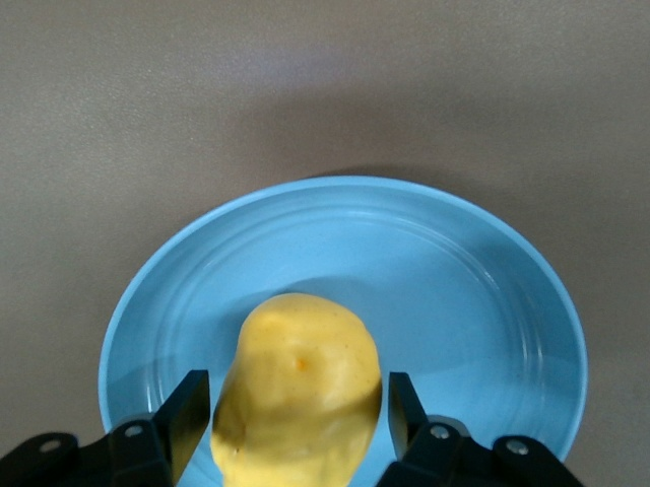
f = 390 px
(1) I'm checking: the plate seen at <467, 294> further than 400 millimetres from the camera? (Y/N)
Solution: N.
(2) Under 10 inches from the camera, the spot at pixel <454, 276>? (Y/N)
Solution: Y.
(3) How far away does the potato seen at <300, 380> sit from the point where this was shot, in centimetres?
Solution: 13.0 centimetres.
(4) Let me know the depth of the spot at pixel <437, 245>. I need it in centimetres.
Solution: 15.6 centimetres.
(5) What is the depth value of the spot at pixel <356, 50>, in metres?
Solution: 0.144 metres.
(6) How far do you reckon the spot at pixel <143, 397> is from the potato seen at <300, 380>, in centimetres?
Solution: 8.4 centimetres.
